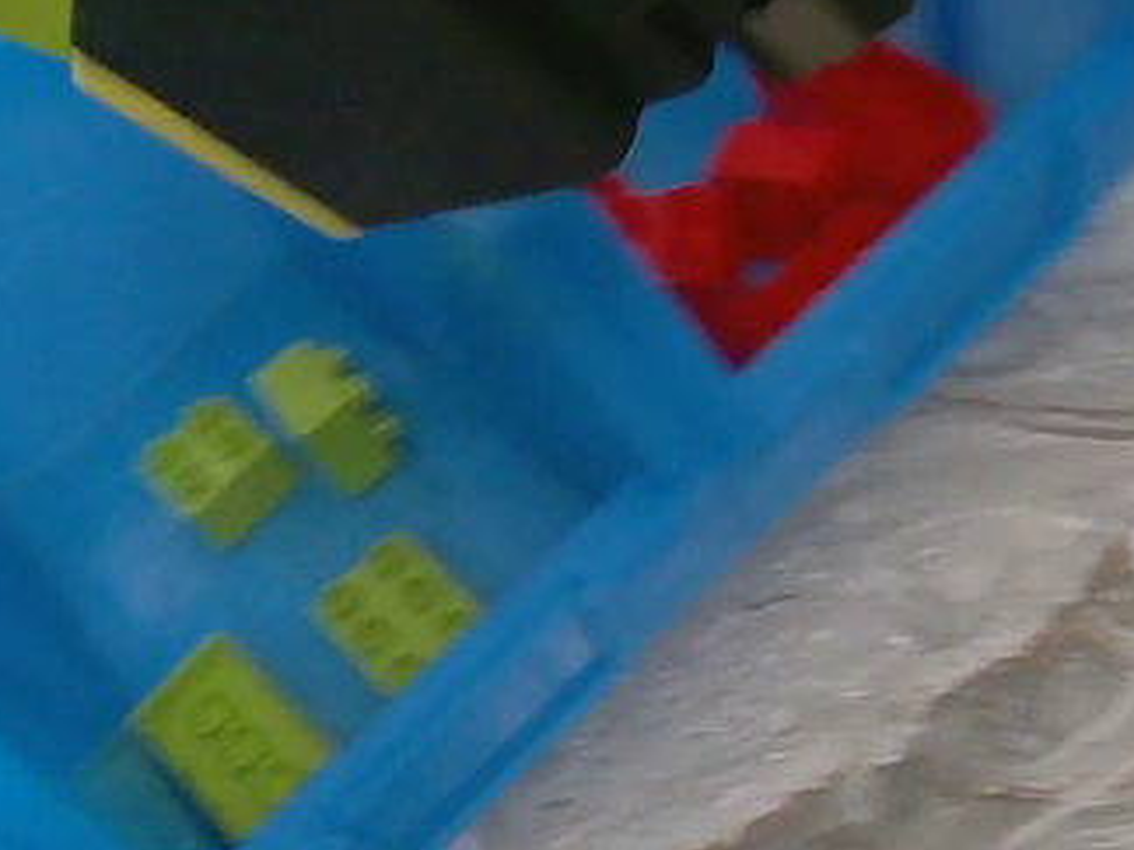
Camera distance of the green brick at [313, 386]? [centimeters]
37.3cm

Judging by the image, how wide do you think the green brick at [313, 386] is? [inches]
1.0in

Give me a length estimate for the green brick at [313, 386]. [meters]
0.044m

